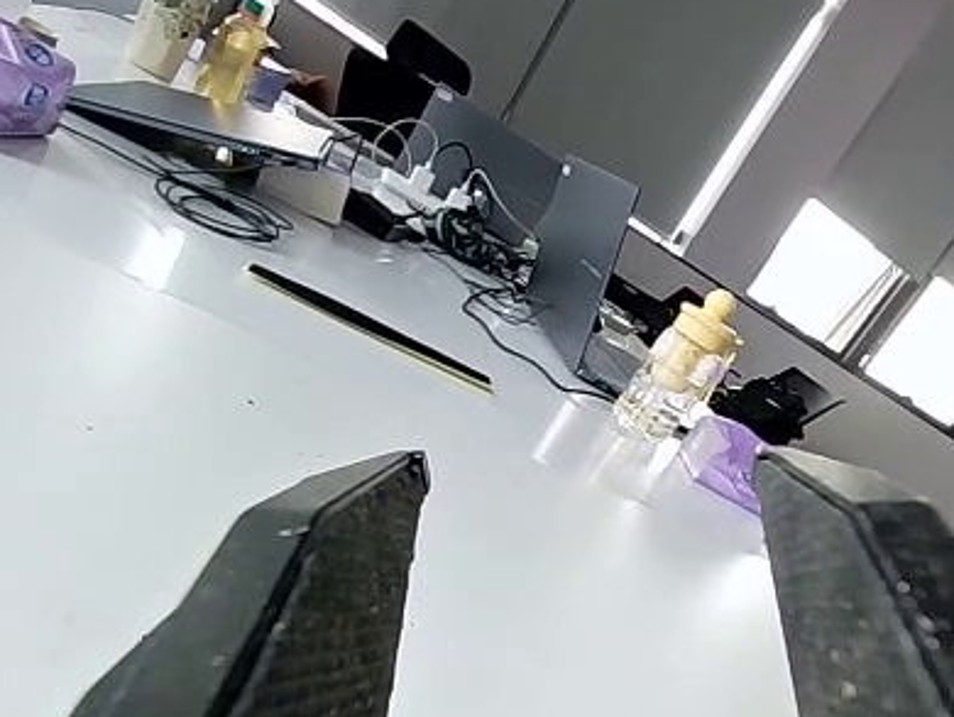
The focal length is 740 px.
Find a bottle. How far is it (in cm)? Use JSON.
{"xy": [695, 351], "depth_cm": 80.2}
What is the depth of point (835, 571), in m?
0.074
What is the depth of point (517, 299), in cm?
110.0
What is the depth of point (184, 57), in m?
1.023
